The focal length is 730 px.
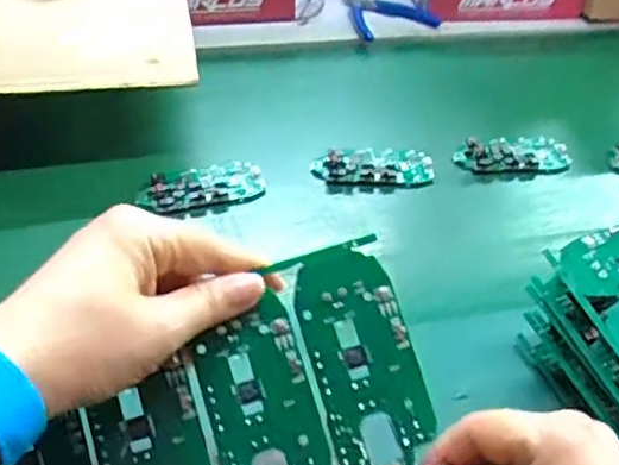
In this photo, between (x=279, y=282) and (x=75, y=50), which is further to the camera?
(x=75, y=50)

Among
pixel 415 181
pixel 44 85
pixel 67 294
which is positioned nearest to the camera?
pixel 67 294

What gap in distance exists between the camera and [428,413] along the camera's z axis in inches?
12.54

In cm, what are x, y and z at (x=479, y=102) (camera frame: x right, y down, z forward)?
(18.2, -13.9, 77.6)

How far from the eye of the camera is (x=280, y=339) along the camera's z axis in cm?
31.7

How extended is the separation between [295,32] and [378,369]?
526 mm

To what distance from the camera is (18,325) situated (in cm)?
24.9

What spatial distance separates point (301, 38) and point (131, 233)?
53.1cm

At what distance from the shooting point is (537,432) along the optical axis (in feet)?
0.92

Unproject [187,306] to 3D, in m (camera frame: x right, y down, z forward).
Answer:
(-0.048, 0.029, 0.287)

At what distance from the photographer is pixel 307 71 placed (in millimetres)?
773

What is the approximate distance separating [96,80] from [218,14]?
0.838ft

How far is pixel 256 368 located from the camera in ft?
1.03

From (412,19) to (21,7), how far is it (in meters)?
0.41

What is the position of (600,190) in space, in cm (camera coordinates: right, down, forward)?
(24.6, -3.5, 61.1)

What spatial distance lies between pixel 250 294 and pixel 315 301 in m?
0.03

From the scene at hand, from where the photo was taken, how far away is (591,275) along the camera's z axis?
41.0 centimetres

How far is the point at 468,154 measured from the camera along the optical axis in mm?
611

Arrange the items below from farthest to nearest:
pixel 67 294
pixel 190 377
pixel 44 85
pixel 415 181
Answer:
pixel 415 181, pixel 44 85, pixel 190 377, pixel 67 294

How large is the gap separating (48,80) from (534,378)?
398 millimetres

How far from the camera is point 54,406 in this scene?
0.25 metres

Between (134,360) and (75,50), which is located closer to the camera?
(134,360)
